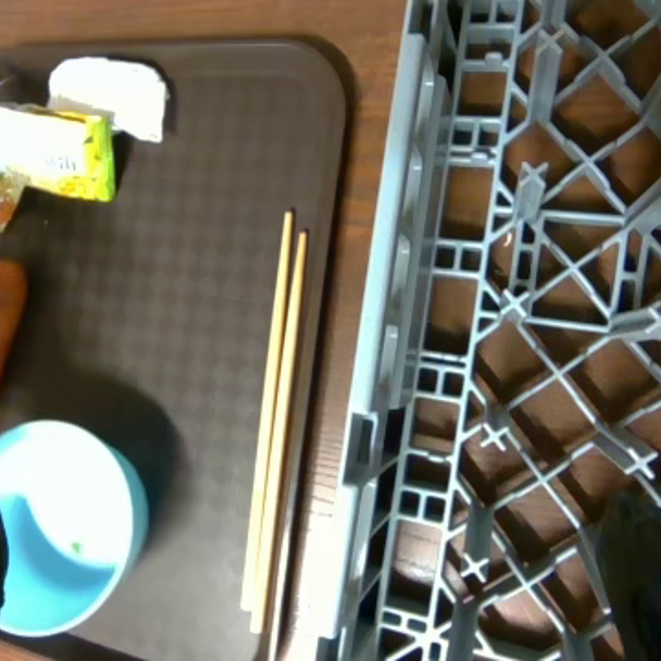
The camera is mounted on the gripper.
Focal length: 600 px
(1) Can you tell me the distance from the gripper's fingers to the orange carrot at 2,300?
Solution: 369 mm
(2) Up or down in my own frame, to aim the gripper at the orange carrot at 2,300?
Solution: down
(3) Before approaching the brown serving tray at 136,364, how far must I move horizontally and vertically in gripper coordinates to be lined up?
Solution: left: 114 mm, down: 113 mm
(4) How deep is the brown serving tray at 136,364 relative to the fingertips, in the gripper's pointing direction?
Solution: 272 mm
